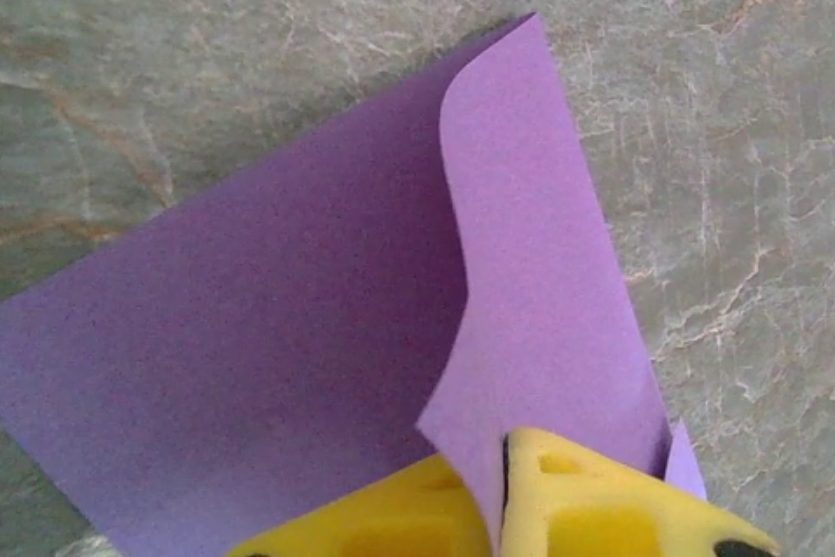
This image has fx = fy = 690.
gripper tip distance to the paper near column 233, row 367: 4.1 cm.
